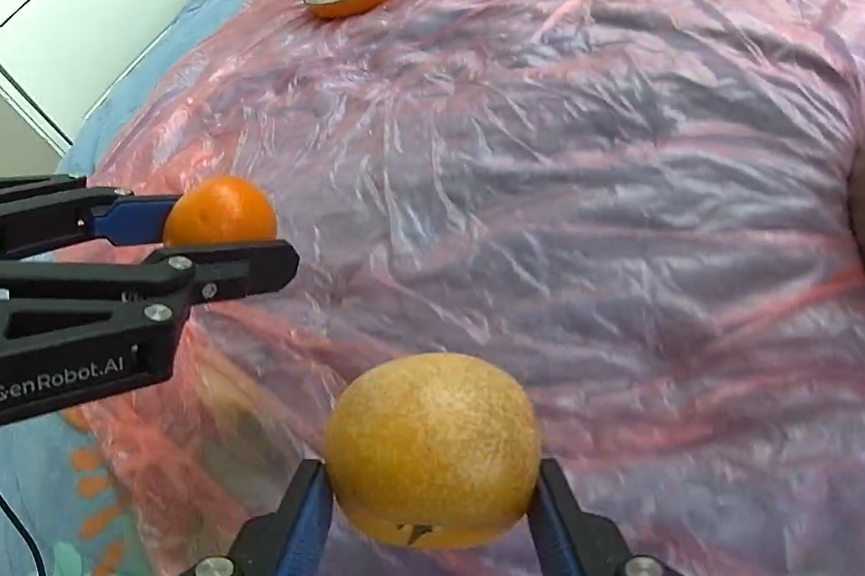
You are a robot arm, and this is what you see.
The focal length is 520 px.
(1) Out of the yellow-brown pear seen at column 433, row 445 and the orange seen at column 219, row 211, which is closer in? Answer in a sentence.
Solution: Between the orange seen at column 219, row 211 and the yellow-brown pear seen at column 433, row 445, the nearer to the camera turns out to be the yellow-brown pear.
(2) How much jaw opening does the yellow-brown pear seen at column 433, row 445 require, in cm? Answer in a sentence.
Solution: A grasp on the yellow-brown pear seen at column 433, row 445 requires a jaw opening of about 4.7 cm.
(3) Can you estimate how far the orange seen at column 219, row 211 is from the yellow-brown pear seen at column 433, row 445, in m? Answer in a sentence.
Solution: The distance separating the yellow-brown pear seen at column 433, row 445 and the orange seen at column 219, row 211 is roughly 0.109 m.
